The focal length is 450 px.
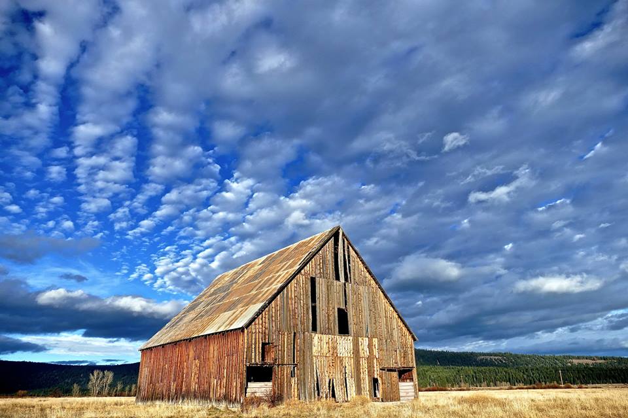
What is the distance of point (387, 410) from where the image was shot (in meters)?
22.5

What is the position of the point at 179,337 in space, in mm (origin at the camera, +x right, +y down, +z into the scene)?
(-9682, 9282, 32156)

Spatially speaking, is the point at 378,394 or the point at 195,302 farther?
the point at 195,302

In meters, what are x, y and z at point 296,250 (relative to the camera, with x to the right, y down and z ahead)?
(-1.36, 3.11, 33.66)

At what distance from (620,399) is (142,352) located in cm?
3634

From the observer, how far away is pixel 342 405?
82.7 ft

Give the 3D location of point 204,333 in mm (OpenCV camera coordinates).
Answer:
(-7002, 7984, 28531)

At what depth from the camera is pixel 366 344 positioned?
30.0 m

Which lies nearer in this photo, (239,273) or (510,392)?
(239,273)

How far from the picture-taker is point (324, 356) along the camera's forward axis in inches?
1080

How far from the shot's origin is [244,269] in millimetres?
40562

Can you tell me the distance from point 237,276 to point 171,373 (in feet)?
32.7

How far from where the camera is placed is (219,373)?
25906mm

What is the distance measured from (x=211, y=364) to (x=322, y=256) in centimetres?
961

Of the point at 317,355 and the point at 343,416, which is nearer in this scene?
the point at 343,416

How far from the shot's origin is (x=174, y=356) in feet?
106

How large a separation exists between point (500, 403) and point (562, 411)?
20.2 feet

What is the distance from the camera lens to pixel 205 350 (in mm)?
28234

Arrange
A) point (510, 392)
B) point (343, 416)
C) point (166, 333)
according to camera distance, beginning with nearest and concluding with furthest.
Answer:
1. point (343, 416)
2. point (166, 333)
3. point (510, 392)

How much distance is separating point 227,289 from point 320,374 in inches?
510

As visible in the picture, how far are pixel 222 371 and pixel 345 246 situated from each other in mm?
11772

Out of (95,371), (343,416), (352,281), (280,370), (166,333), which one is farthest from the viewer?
(95,371)

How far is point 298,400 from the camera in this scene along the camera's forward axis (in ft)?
81.7
